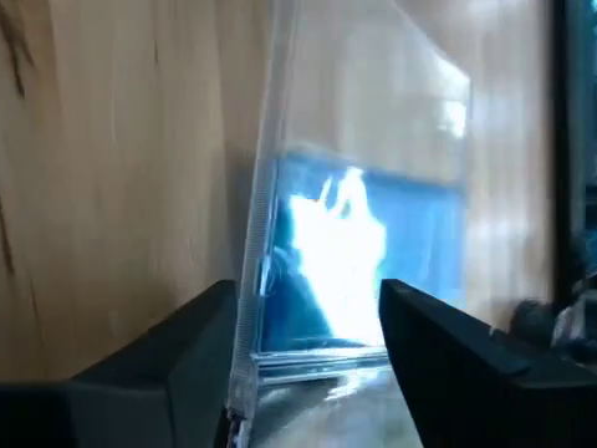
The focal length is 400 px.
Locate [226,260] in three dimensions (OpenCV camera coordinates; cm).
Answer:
(-2.1, 1.1, 11.5)

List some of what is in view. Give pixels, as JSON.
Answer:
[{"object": "clear jewel case", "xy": [280, 249]}]

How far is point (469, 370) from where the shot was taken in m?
0.068

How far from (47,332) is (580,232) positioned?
1.522 feet

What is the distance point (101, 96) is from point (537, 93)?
379 millimetres

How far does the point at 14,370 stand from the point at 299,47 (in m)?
0.125

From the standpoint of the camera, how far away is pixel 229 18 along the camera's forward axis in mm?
116

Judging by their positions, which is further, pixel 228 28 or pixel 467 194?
pixel 467 194

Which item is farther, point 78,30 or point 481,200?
point 481,200

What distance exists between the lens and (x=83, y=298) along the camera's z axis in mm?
86

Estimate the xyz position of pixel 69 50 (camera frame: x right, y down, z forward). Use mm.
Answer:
(-49, -37, 83)

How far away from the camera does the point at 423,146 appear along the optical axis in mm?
207

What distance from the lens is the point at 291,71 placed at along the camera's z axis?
0.454 feet

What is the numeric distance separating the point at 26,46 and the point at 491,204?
0.274m

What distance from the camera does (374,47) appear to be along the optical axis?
0.581 feet

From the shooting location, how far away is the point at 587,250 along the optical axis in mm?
404

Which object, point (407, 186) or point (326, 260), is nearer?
point (326, 260)

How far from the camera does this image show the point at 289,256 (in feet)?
0.434
